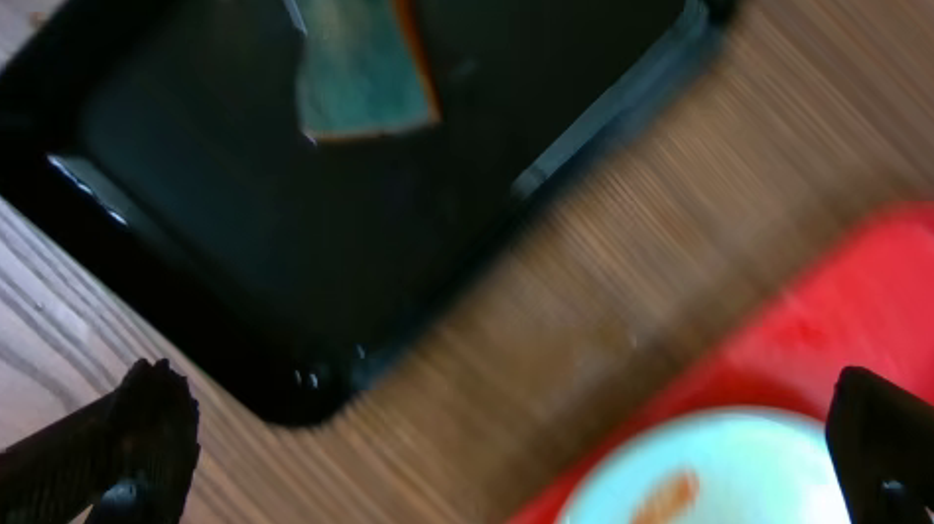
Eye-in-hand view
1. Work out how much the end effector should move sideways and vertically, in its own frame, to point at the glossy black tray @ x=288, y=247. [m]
left by 0.101 metres, then down by 0.084 metres
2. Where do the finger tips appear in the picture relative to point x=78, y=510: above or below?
above
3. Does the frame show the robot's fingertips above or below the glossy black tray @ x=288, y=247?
below
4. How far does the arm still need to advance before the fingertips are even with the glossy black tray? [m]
0.177 metres
